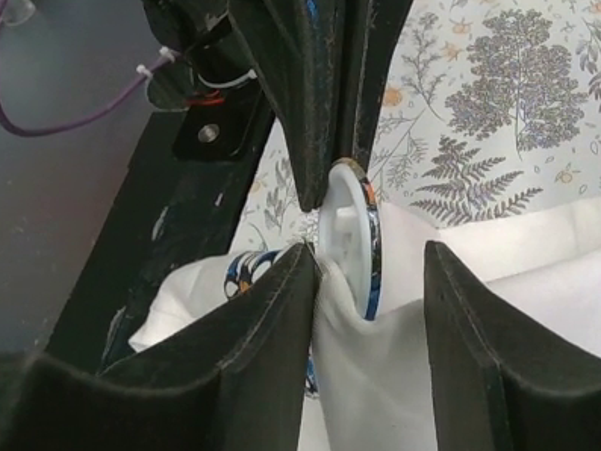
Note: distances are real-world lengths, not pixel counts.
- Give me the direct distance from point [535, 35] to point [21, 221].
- 477 mm.
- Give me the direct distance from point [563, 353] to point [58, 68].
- 693 mm.
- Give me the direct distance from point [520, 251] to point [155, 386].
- 343 mm.
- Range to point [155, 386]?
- 69 mm.
